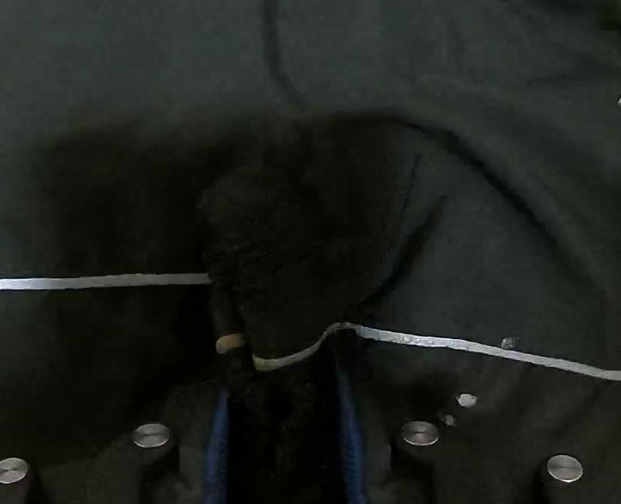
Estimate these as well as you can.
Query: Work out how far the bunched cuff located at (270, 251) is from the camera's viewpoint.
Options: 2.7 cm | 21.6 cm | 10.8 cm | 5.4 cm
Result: 10.8 cm
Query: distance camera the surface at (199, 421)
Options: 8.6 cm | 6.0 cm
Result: 8.6 cm
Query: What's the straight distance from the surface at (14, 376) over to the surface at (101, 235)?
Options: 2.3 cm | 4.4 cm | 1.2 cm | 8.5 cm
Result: 4.4 cm
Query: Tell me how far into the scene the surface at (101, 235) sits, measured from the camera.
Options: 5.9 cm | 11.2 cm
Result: 11.2 cm
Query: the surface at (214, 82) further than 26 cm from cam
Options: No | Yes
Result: No
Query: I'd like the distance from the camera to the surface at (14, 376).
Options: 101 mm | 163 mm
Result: 101 mm
